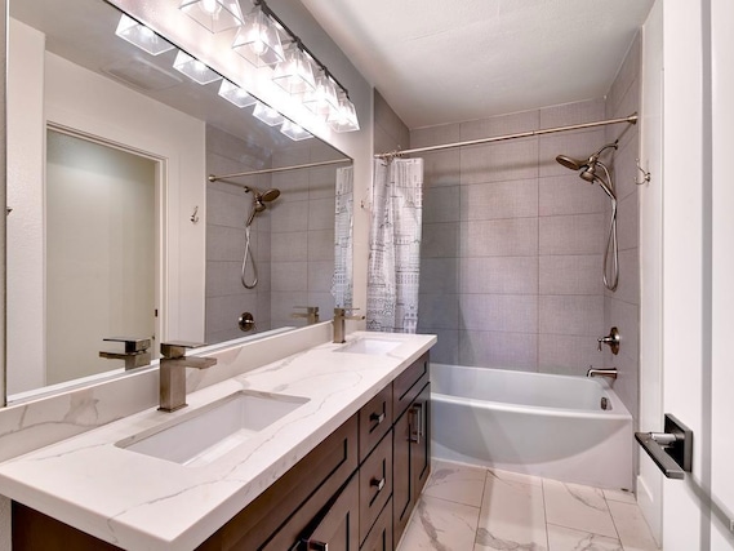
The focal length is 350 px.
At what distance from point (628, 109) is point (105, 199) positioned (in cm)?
264

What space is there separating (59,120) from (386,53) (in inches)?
68.4

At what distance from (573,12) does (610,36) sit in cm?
36

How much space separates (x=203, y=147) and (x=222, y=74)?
29cm

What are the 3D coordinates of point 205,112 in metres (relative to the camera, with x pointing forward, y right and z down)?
(1.26, -0.57, -0.58)

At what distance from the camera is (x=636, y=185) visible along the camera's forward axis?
192 cm

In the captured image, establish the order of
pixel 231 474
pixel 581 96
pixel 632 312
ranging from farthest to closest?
pixel 581 96
pixel 632 312
pixel 231 474

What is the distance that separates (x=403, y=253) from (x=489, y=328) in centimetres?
107

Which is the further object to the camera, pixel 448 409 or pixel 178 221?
pixel 448 409

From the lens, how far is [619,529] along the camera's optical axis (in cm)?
167

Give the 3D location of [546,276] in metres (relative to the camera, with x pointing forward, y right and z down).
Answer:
(2.73, 1.41, 0.01)

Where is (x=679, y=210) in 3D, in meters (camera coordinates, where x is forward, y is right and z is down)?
(0.57, 0.52, -0.11)

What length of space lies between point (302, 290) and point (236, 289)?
418mm

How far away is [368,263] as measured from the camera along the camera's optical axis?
7.73 feet

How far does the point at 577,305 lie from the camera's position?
2637 mm

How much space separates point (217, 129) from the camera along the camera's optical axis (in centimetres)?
132

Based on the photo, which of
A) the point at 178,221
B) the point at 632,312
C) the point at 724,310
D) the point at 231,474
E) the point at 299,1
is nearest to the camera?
the point at 724,310

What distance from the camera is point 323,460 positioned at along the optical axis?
0.89 metres

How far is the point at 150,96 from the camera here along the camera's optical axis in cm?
107

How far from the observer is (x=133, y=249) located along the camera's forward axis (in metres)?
1.04

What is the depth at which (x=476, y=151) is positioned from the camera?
9.64 feet

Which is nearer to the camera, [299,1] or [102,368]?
[102,368]

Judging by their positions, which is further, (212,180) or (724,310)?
(212,180)
